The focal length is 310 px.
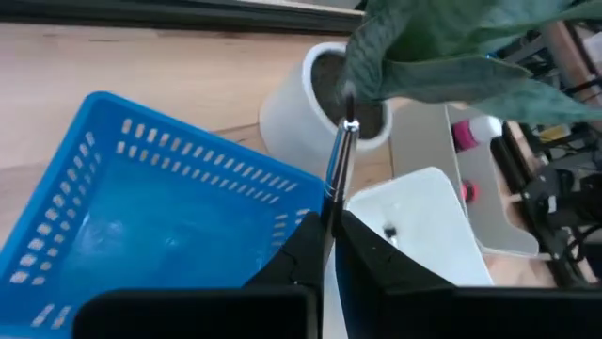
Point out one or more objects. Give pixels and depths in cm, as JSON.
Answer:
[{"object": "thin paintbrush", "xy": [338, 165], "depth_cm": 9.2}]

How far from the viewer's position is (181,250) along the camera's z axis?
8.11 inches

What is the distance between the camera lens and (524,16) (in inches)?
7.14

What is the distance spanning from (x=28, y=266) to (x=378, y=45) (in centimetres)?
20.9

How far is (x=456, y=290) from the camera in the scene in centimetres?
3.6

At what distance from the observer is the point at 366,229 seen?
0.294ft

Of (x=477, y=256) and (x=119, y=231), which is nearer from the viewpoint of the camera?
(x=119, y=231)

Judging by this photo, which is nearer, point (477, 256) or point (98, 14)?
point (98, 14)

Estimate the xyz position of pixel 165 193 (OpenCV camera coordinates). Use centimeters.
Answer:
(-9.6, 1.5, 21.1)

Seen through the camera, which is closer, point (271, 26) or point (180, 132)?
point (180, 132)

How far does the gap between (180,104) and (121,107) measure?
8.3cm

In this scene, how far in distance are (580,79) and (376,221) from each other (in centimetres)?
165.0

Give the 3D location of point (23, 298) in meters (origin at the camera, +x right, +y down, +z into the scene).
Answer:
(-0.125, 0.056, 0.135)

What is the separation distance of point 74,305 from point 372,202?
0.250m

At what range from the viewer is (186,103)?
242 millimetres

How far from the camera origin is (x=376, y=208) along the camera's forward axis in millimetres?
319

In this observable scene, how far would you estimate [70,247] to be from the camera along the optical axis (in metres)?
0.171

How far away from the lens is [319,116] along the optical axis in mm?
216
